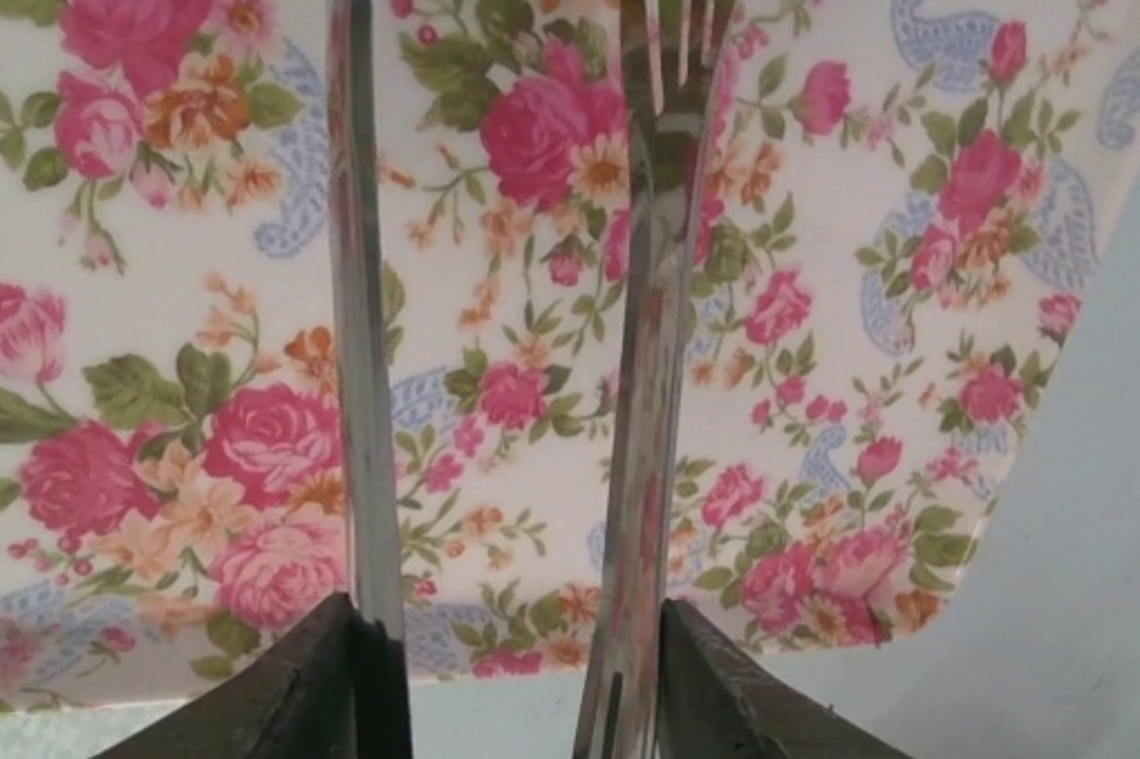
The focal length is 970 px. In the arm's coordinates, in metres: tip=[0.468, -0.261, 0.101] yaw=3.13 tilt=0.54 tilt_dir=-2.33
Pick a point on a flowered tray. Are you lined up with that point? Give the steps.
Flowered tray: at (36, 135)
Going straight down, the gripper lands at: (372, 420)
Offset right in the picture ≈ -0.056 m
Offset up in the picture ≈ 0.064 m
Picture right, in the arm's axes = (cos(yaw), sin(yaw)) = (cos(3.13), sin(3.13)) = (-1.000, 0.012)
Picture up, in the arm's axes = (-sin(yaw), cos(yaw)) = (-0.012, -1.000)
Move = offset right × picture right + offset up × picture up = -0.056 × (-1.000, 0.012) + 0.064 × (-0.012, -1.000) = (0.055, -0.065) m
Target = tip + move = (0.468, -0.261) + (0.055, -0.065) = (0.523, -0.326) m
Length of the move = √(0.055² + (-0.065)²) = 0.085 m
Lined up (within 0.02 m)? 0.085 ≥ 0.02, so no
